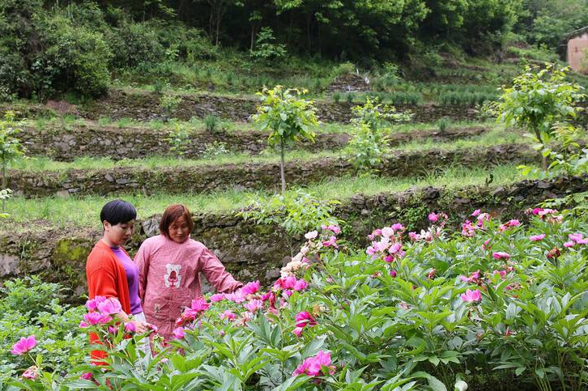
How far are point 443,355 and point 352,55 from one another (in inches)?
921

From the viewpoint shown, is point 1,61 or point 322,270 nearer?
point 322,270

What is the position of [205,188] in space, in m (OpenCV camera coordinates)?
(-1.62, -0.12, 8.54)

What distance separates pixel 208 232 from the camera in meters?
5.94

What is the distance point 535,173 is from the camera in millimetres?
5310

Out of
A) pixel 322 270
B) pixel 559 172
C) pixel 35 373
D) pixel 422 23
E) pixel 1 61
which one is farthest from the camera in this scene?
pixel 422 23

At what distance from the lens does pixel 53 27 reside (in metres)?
13.1

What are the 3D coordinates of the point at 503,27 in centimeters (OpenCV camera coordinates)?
(1233, -1005, 3156)

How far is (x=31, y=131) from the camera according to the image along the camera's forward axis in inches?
397

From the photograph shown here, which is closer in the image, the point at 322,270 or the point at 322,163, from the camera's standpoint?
the point at 322,270

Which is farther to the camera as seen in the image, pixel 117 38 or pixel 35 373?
pixel 117 38

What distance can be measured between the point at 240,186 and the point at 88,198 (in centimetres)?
266

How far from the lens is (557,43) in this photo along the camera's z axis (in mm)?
35845

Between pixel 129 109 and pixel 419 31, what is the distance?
2071 cm

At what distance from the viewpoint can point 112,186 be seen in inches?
326

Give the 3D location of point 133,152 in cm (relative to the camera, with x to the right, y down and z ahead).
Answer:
(-372, -98, 1072)

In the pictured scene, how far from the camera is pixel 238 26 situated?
22260 millimetres

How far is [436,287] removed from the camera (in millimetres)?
1827

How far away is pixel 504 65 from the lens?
2967 cm

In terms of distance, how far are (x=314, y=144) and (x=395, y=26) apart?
49.6 ft

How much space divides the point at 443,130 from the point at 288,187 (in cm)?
637

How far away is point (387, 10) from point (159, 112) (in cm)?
1402

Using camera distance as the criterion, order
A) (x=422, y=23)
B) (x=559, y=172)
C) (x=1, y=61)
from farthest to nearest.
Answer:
(x=422, y=23), (x=1, y=61), (x=559, y=172)
